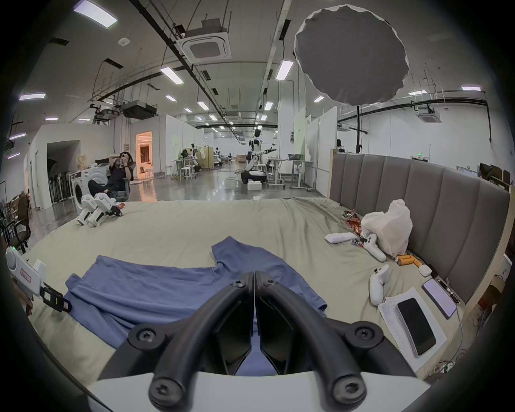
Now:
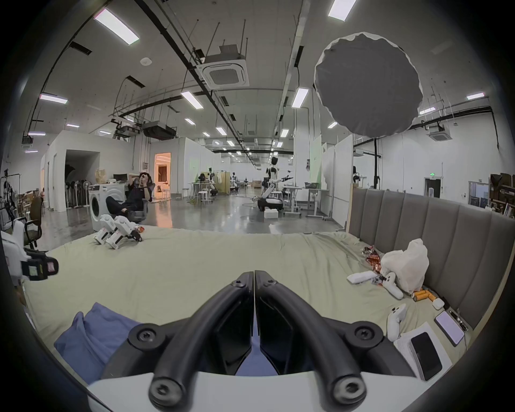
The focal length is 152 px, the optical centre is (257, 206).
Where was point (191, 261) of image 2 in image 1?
[167, 227]
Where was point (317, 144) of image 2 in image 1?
[302, 116]
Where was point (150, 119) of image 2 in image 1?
[130, 99]
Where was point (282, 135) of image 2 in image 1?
[266, 108]
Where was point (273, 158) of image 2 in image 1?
[257, 131]
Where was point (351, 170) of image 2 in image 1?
[335, 142]
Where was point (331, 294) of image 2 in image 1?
[308, 252]
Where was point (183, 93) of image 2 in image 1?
[162, 70]
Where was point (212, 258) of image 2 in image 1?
[188, 223]
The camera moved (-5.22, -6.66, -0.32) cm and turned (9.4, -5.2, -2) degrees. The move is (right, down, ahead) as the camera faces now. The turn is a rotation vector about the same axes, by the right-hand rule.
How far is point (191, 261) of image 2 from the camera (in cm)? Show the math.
Same point in image 1: (167, 227)
Lens distortion: too large to triangulate
Depth ≈ 62.6 cm
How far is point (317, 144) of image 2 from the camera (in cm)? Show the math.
Same point in image 1: (302, 116)
Lens distortion: too large to triangulate
Depth ≈ 363.5 cm
